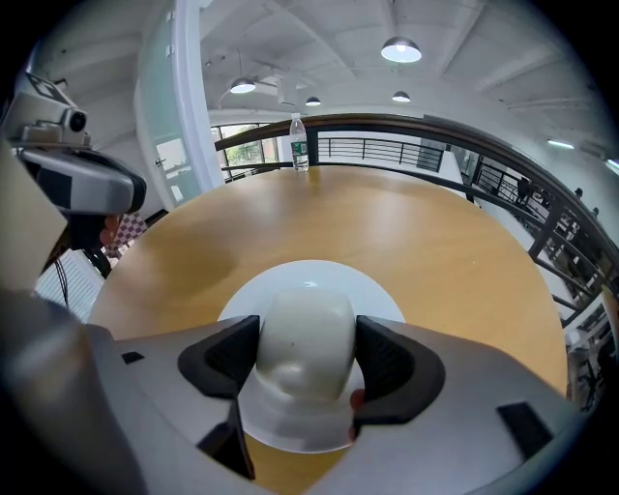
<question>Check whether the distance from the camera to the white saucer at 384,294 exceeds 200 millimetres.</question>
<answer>no</answer>
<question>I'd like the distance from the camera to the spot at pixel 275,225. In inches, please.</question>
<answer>Somewhere near 9.6 inches.</answer>
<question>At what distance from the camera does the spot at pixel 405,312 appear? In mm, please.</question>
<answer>The camera is 112 millimetres from the spot at pixel 405,312.</answer>
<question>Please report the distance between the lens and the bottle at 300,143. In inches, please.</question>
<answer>I'd estimate 19.6 inches.</answer>
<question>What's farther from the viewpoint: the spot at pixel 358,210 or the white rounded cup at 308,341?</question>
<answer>Probably the spot at pixel 358,210.</answer>
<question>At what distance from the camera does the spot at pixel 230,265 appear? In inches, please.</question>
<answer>Depth: 7.0 inches.</answer>
